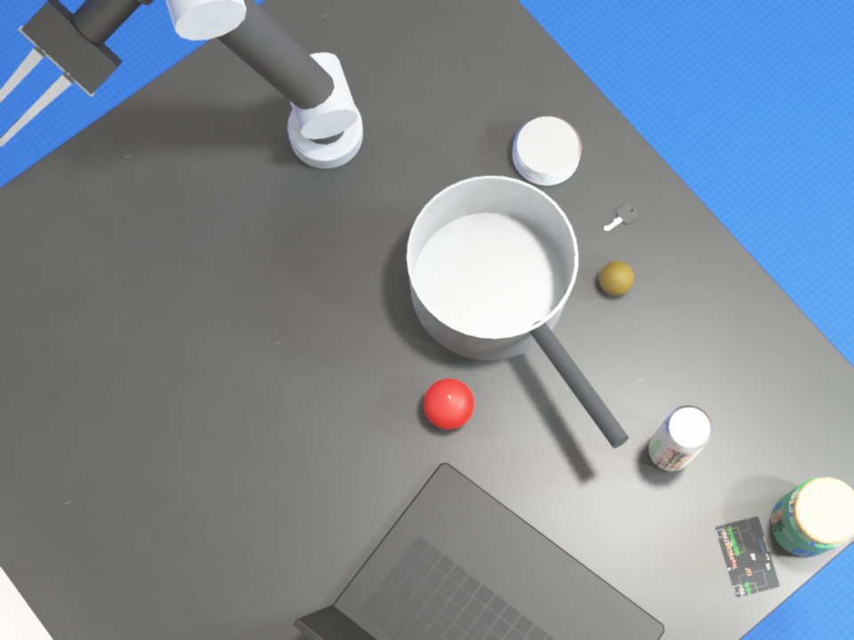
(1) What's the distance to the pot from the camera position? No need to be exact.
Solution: 180 centimetres
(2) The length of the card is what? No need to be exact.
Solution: 8 centimetres
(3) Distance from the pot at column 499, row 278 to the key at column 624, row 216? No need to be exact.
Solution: 18 centimetres
